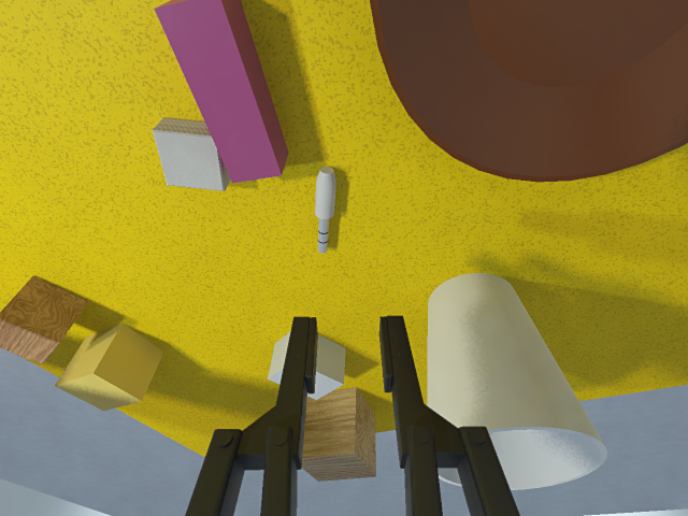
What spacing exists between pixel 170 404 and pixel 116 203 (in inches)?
10.81

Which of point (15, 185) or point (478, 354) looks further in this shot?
point (15, 185)

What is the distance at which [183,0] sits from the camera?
0.144m

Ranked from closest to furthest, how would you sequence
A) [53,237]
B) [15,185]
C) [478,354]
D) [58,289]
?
1. [478,354]
2. [15,185]
3. [53,237]
4. [58,289]

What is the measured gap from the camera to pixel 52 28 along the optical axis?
17.1 centimetres

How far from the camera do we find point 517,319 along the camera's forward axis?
0.229 meters

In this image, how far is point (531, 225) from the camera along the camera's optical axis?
0.233 meters

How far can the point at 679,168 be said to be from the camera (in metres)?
0.203

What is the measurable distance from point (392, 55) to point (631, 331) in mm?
289

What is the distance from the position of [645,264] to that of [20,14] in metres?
0.369

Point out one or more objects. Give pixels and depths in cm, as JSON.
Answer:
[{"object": "cup", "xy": [505, 384], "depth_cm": 19.1}, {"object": "plug", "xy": [325, 204], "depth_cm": 21.6}, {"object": "cube", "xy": [38, 319], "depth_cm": 27.1}, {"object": "block", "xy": [227, 84], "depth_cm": 16.1}]

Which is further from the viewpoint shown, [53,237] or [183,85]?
[53,237]

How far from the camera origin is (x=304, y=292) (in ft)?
0.934

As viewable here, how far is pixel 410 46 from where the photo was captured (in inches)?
6.02

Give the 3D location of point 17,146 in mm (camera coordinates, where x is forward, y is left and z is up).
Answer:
(212, 182, 62)

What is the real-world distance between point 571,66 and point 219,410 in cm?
43.3

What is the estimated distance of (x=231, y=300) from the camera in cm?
29.4

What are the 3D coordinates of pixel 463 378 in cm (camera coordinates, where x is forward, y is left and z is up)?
(20.4, -6.4, -6.5)
